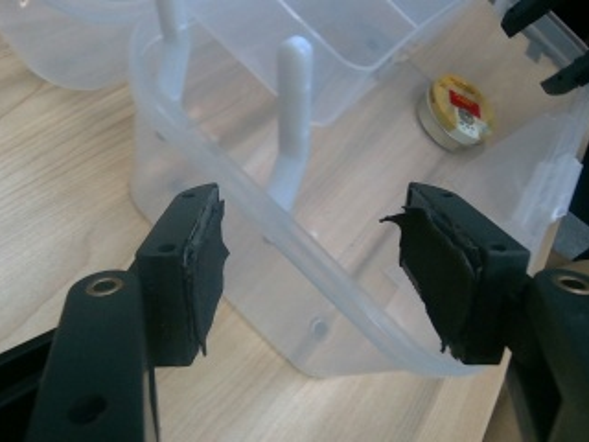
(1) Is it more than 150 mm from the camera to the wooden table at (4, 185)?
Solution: Yes.
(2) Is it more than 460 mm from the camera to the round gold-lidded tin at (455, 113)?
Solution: No.
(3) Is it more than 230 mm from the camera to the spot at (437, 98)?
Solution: Yes.
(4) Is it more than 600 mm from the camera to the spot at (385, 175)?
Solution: No.
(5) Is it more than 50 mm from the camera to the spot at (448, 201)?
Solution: Yes.
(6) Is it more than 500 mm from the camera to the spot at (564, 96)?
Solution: No.
